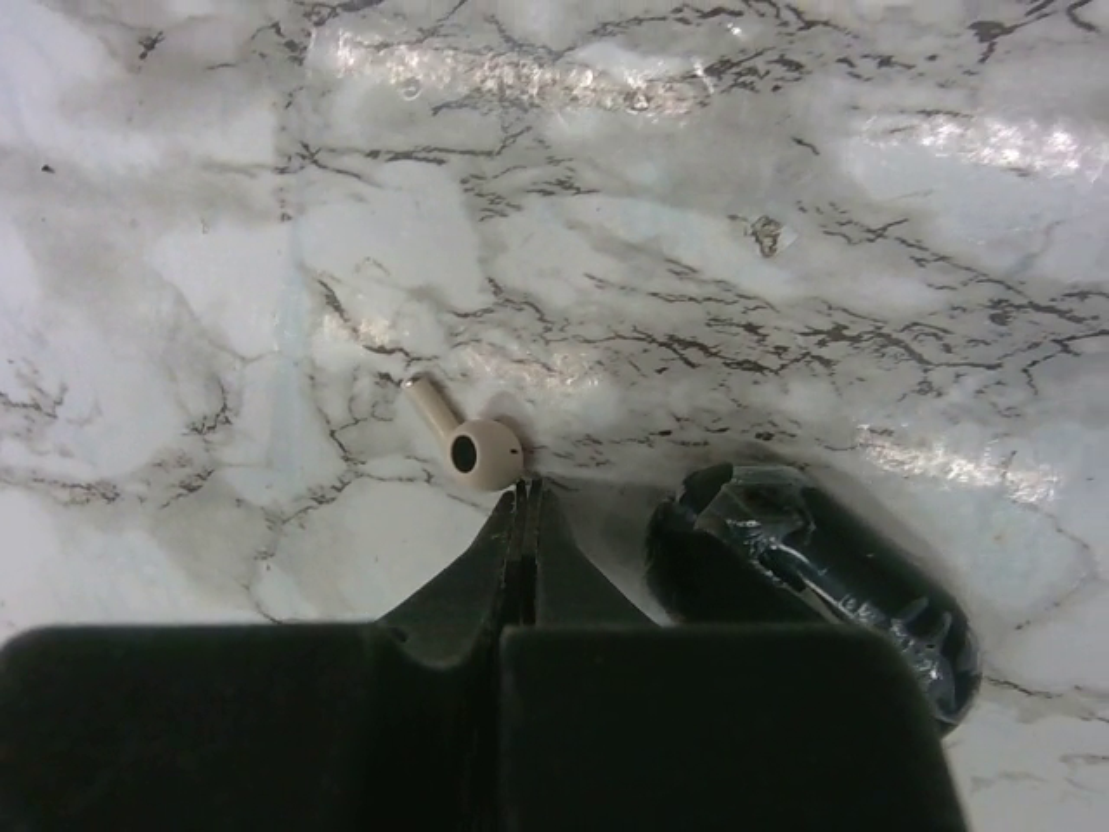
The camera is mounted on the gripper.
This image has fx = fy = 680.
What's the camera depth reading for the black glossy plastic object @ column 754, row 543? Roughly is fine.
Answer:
12 centimetres
